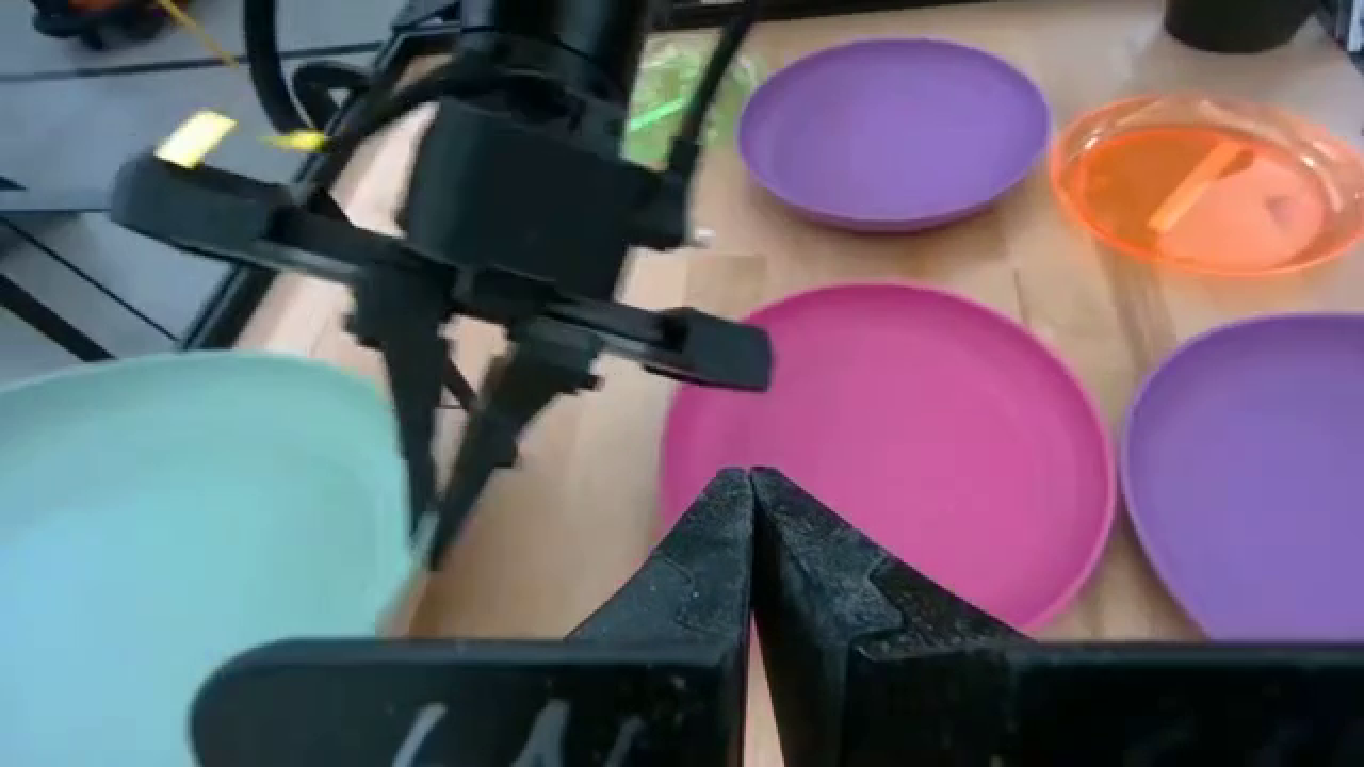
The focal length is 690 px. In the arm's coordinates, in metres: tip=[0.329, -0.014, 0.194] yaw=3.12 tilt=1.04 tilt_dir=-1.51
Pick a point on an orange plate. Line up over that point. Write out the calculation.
Orange plate: pixel (1209, 184)
Where the gripper would land: (786, 763)
Gap right in the picture ≈ 0.275 m
Gap up in the picture ≈ 0.296 m
Picture right, in the arm's axes = (cos(yaw), sin(yaw)) = (cos(3.12), sin(3.12)) = (-1.000, 0.022)
Picture up, in the arm's axes = (-sin(yaw), cos(yaw)) = (-0.022, -1.000)
Move = gap right × picture right + gap up × picture up = 0.275 × (-1.000, 0.022) + 0.296 × (-0.022, -1.000) = (-0.282, -0.290) m
Goal = tip + move = (0.329, -0.014) + (-0.282, -0.290) = (0.047, -0.304) m
Distance to move = √((-0.282)² + (-0.290)²) = 0.405 m
Lined up to begin with (within 0.02 m)? 0.405 ≥ 0.02, so no
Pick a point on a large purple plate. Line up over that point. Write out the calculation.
Large purple plate: pixel (891, 131)
Where the gripper would land: (786, 763)
Gap right in the picture ≈ 0.106 m
Gap up in the picture ≈ 0.384 m
Picture right, in the arm's axes = (cos(yaw), sin(yaw)) = (cos(3.12), sin(3.12)) = (-1.000, 0.022)
Picture up, in the arm's axes = (-sin(yaw), cos(yaw)) = (-0.022, -1.000)
Move = gap right × picture right + gap up × picture up = 0.106 × (-1.000, 0.022) + 0.384 × (-0.022, -1.000) = (-0.114, -0.382) m
Goal = tip + move = (0.329, -0.014) + (-0.114, -0.382) = (0.215, -0.396) m
Distance to move = √((-0.114)² + (-0.382)²) = 0.399 m
Lined up to begin with (within 0.02 m)? 0.399 ≥ 0.02, so no
